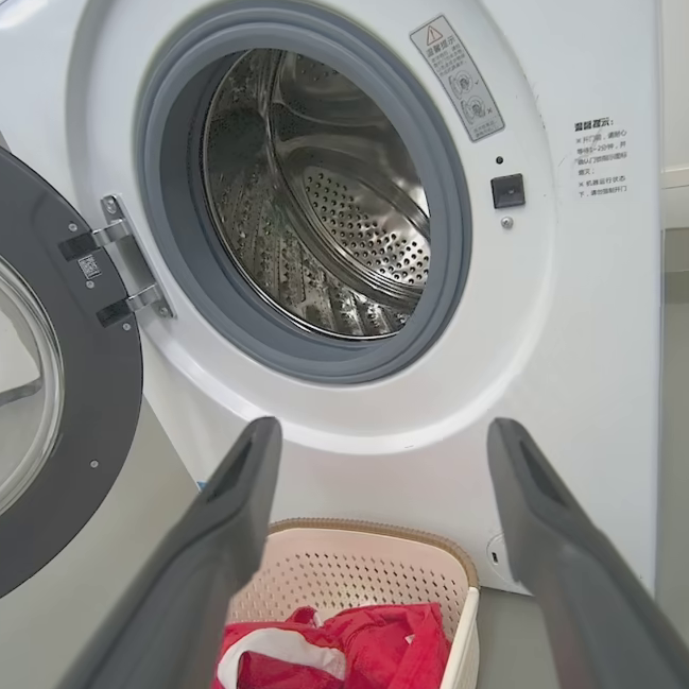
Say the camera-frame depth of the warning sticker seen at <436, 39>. 322 millimetres.
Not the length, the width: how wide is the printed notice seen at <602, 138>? 29 millimetres.
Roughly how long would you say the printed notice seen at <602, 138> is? 45 millimetres.
